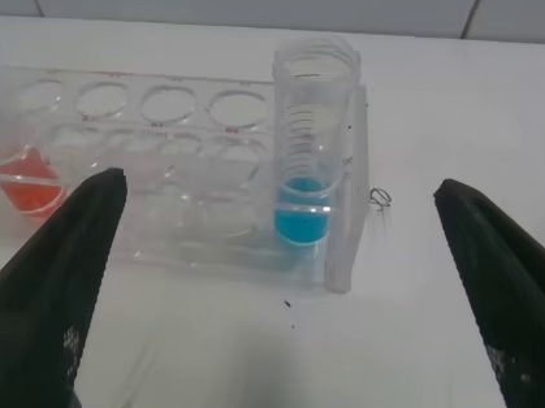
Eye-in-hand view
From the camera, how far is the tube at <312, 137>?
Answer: 17.0 centimeters
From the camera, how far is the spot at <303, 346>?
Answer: 21.0 centimeters
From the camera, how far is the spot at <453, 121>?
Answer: 31.5 centimeters
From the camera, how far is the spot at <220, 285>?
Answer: 23.0 centimeters
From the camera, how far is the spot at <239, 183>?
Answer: 26.9 centimeters
